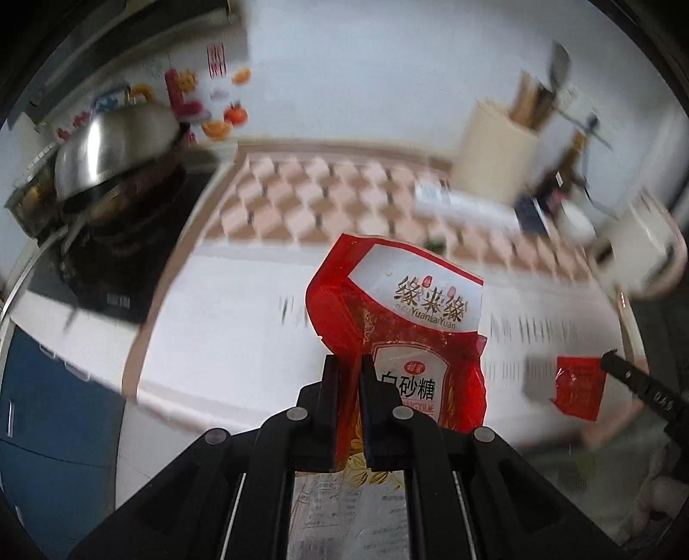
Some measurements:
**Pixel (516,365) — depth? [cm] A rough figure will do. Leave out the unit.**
30

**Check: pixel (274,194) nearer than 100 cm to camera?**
yes

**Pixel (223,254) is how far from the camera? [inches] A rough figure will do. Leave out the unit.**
15

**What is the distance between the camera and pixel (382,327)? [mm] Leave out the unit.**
131

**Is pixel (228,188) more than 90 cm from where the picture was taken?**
no

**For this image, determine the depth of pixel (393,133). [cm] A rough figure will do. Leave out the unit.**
52

